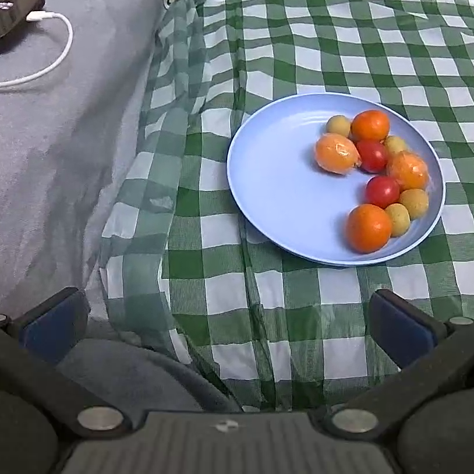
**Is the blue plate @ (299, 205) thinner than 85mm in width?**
nope

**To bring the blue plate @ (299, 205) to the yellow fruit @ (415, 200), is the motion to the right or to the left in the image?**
right

